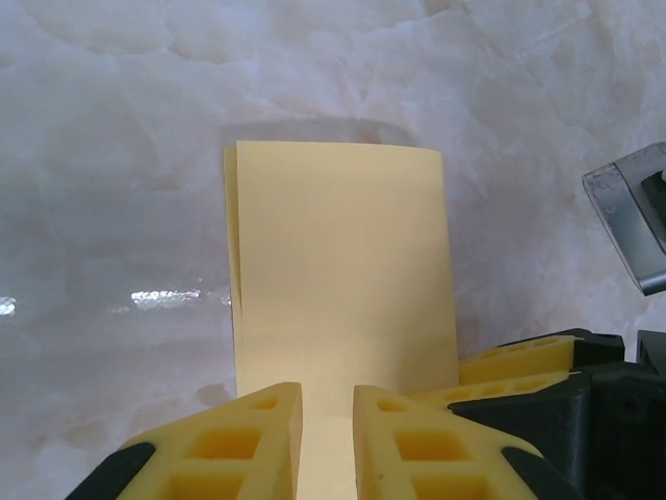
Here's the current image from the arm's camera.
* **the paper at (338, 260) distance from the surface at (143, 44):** 9.4 cm.
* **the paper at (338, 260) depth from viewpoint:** 14.9 cm.
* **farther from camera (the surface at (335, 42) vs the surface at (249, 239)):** The surface at (335, 42).
